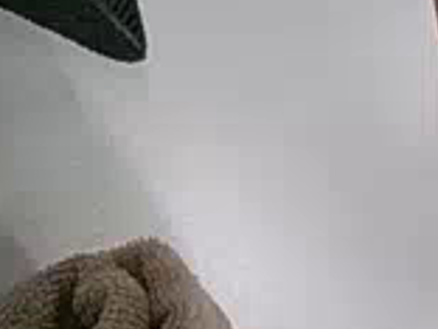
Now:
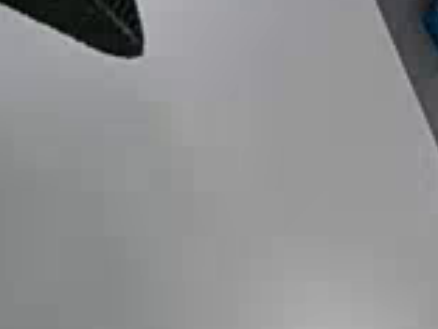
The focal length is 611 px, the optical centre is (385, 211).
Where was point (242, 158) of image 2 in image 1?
out of view
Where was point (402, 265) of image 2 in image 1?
out of view
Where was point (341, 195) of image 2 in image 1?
out of view
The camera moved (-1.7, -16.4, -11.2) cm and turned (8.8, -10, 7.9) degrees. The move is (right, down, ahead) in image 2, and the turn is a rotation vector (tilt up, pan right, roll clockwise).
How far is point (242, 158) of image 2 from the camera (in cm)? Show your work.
In image 1: out of view, so can't triangulate
Depth by eye ≈ 31.3 cm
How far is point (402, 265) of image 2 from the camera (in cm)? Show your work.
In image 1: out of view, so can't triangulate
Depth by eye ≈ 40.0 cm
